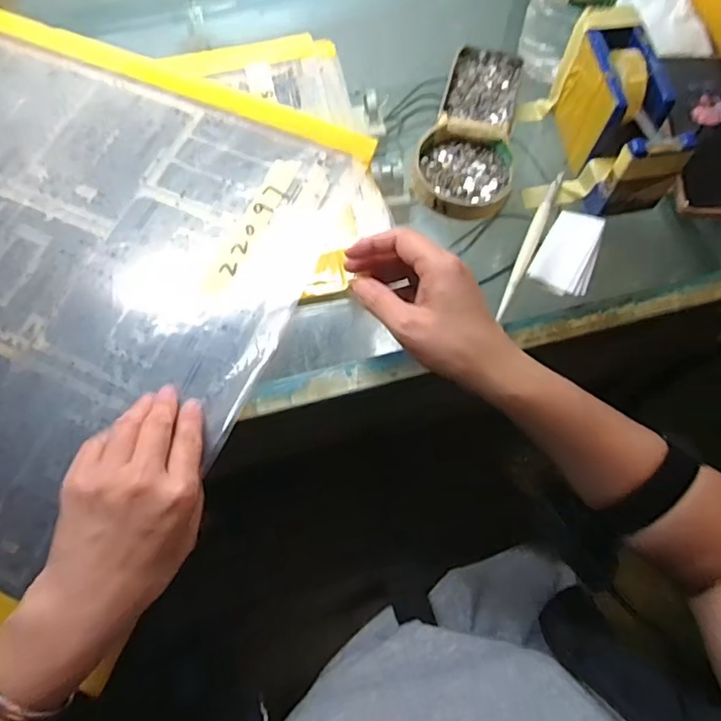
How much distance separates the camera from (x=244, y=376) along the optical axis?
402 millimetres

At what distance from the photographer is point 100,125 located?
1.584ft

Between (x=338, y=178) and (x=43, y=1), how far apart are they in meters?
0.537

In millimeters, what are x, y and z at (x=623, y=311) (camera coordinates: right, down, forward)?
(202, -38, 428)

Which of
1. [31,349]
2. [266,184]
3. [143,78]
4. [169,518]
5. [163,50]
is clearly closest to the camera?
[169,518]

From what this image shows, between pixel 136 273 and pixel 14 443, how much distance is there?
0.487ft

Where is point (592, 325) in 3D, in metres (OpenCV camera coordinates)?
(0.177, -0.027, 0.426)

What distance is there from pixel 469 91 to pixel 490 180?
98 mm

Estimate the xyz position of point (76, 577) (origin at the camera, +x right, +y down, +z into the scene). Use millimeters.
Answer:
(-153, 117, 301)

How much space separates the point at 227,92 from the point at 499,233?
32.9 centimetres

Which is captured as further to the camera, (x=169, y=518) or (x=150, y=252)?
(x=150, y=252)

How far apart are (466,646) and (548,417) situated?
0.151m

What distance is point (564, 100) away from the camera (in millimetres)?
461

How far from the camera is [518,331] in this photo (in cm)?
42.4

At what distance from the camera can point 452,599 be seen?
19.06 inches

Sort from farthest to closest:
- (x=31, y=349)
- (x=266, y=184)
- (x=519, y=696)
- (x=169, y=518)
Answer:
1. (x=266, y=184)
2. (x=31, y=349)
3. (x=169, y=518)
4. (x=519, y=696)

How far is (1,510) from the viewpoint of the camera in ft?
1.251

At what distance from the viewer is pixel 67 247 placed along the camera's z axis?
438 mm

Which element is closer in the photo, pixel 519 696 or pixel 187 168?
pixel 519 696

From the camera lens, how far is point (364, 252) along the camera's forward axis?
386mm

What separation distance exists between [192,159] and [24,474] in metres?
0.276

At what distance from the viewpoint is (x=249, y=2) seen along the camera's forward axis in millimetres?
787

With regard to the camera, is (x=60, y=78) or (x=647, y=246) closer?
(x=60, y=78)
